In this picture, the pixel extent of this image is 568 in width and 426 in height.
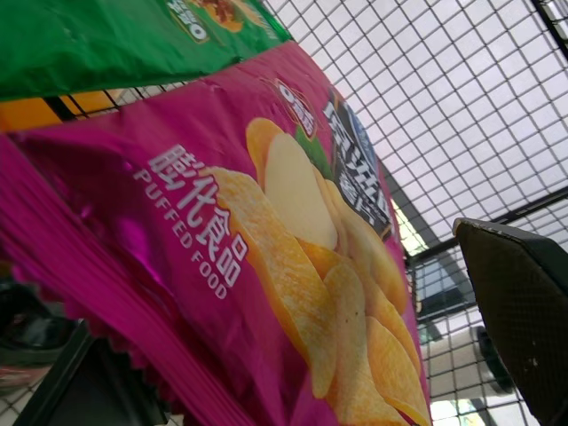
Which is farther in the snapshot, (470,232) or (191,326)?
(470,232)

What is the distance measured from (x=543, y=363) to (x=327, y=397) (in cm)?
4.4

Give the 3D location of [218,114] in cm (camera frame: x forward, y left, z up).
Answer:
(8.1, 1.4, 2.3)

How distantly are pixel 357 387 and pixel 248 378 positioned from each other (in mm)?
36

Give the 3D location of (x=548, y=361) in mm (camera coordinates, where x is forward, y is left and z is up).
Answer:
(66, -52, -29)

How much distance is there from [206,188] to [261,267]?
0.068ft

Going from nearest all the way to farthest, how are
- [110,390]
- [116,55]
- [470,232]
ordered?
[110,390]
[470,232]
[116,55]

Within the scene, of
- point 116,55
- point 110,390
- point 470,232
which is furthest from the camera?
point 116,55

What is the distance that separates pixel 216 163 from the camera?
0.245ft

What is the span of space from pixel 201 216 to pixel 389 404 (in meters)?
0.074

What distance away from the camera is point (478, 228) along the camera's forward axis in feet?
0.288

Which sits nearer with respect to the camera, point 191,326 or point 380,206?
point 191,326

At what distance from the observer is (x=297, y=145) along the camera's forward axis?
4.44 inches

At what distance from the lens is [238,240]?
0.072m

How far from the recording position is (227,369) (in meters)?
0.063

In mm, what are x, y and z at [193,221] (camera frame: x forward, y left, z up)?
(65, 16, -2)

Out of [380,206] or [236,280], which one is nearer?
[236,280]

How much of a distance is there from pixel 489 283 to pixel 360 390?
0.135 feet

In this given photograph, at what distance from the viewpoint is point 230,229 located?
71 mm

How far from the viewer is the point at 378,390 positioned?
93mm

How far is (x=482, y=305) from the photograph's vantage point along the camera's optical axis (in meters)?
0.085

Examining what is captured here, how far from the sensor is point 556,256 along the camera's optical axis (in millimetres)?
70

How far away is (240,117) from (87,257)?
4.8 centimetres
